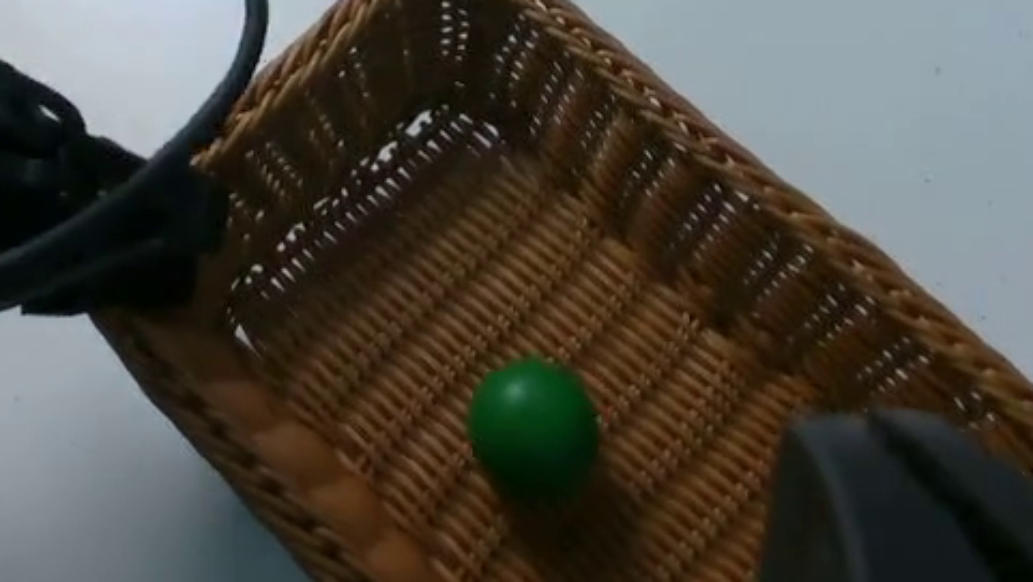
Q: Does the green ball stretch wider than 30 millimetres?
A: yes
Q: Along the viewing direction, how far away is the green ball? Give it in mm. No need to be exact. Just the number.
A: 429
